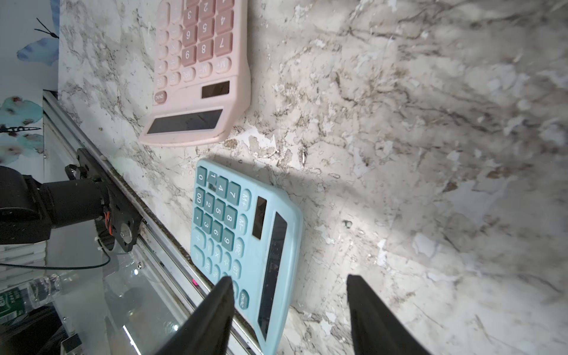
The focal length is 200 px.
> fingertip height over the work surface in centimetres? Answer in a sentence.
I'd estimate 7.3 cm.
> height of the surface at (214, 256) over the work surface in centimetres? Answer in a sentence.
Its height is 2.5 cm.
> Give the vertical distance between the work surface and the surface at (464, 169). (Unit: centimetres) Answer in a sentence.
It's 0.0 cm up.
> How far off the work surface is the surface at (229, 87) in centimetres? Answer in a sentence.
Its height is 2.6 cm.
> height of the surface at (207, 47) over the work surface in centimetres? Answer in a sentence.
It's 2.2 cm up.
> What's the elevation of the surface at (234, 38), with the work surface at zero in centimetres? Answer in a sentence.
It's 2.0 cm up.
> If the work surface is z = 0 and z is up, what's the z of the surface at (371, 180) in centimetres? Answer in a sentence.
Its height is 0.0 cm.
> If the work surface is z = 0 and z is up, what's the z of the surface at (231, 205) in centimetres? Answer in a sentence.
Its height is 2.7 cm.
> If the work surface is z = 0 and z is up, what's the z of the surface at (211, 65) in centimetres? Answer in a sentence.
Its height is 2.2 cm.
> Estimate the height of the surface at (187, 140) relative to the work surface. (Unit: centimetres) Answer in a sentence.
Its height is 4.4 cm.
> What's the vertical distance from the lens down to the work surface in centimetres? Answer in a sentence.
It's 14.9 cm up.
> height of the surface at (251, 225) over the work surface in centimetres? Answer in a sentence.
Its height is 3.2 cm.
